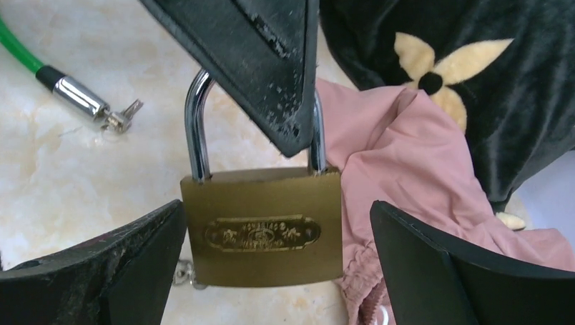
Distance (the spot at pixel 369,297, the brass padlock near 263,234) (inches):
8
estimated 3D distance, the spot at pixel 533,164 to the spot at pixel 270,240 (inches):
17
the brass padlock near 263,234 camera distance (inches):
5
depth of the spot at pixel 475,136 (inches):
15
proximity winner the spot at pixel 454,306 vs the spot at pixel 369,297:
spot at pixel 454,306
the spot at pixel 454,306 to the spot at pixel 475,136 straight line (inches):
14
